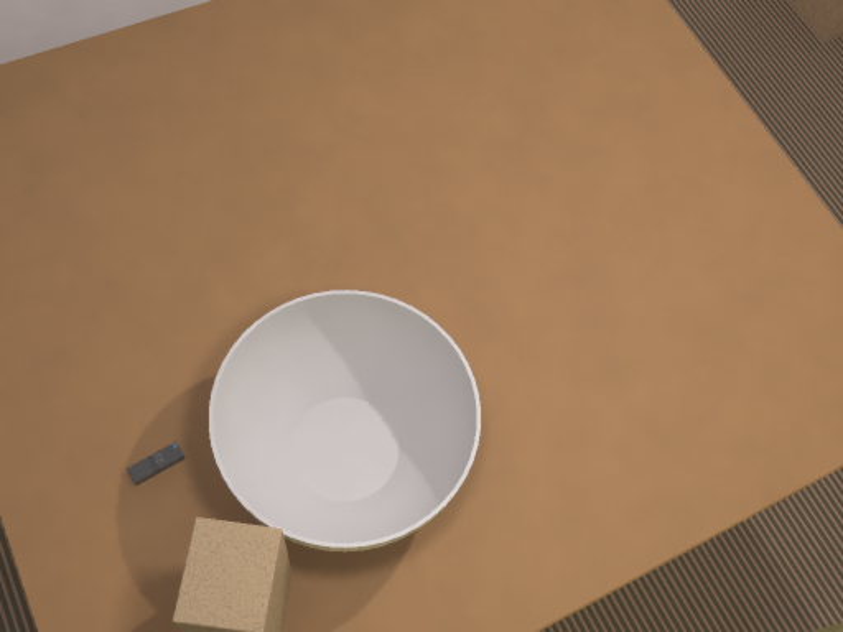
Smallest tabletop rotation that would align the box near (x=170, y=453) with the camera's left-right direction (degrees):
33 degrees
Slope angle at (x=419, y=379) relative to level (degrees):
52 degrees
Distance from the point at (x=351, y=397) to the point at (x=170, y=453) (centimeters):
19.2 cm
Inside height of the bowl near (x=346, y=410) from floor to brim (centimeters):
11.4 cm
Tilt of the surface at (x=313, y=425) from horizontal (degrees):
0 degrees
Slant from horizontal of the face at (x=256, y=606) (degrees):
0 degrees
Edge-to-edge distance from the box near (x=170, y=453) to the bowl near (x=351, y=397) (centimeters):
6.8 cm
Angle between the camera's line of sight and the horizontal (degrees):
64 degrees
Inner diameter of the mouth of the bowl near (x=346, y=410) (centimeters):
24.3 cm
